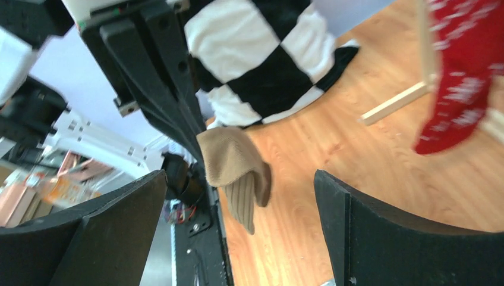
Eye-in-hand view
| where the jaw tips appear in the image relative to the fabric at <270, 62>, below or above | below |
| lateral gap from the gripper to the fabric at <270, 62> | right: 2in |
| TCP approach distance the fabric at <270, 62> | 15in |
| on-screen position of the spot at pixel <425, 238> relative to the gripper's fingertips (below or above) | below |
